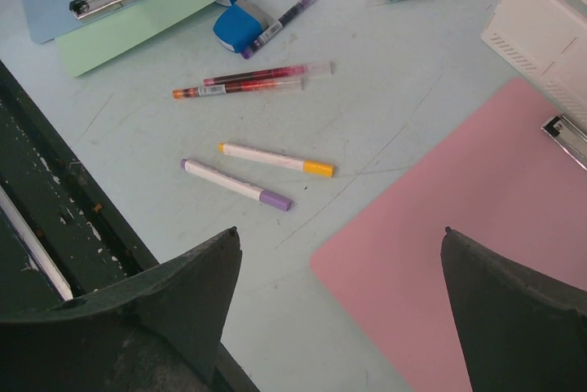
(1) Suppose the silver clip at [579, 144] gets flicked horizontally so it crosses the whole picture before leaving. Does it go left or right?
Solution: left
(2) To group a napkin with the silver clip, which side of the photo, left or right, should it be placed on?
Solution: right
